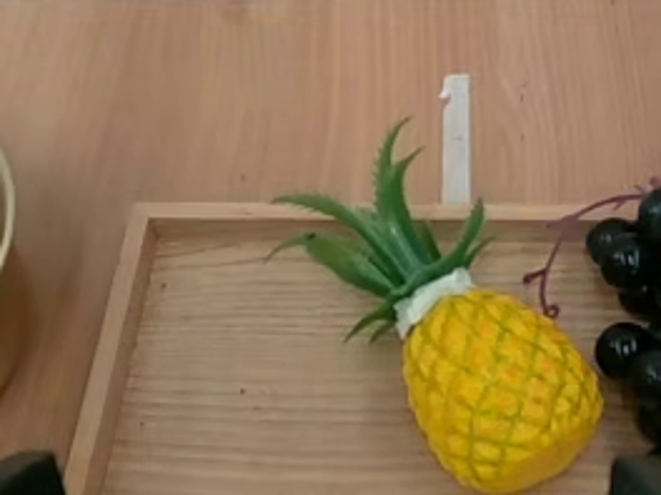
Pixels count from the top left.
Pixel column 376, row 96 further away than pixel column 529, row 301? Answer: Yes.
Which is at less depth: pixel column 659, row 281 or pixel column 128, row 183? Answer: Pixel column 659, row 281.
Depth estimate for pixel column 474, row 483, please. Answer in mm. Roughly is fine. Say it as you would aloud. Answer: Three hundred three millimetres.
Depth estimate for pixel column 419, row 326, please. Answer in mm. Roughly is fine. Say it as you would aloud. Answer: Three hundred eighteen millimetres.
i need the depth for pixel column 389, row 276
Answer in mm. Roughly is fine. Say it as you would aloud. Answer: Three hundred thirty-eight millimetres.
